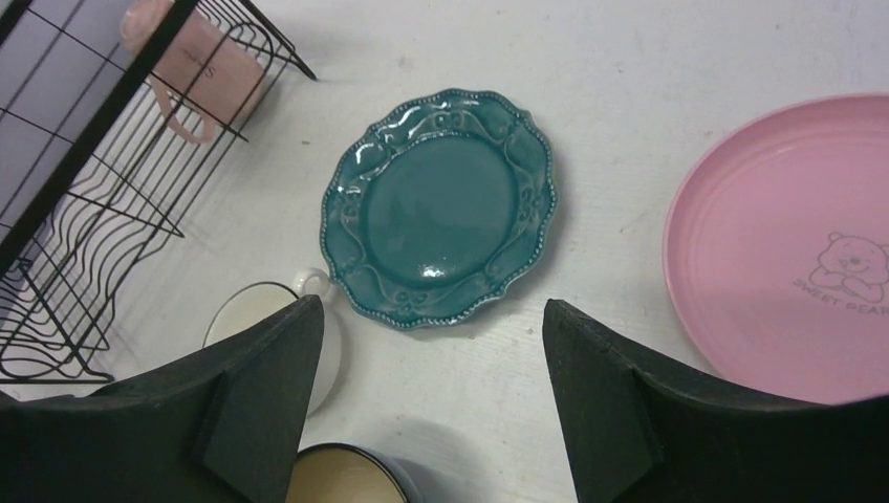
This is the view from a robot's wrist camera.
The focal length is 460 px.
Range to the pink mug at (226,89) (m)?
Its depth is about 0.457 m.
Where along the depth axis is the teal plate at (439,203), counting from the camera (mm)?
Looks like 373 mm.
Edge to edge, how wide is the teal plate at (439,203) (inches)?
Close to 7.9 in.
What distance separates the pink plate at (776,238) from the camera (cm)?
It's about 27.6 cm away.
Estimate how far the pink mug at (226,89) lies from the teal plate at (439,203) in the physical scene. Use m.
Somewhere around 0.263 m.
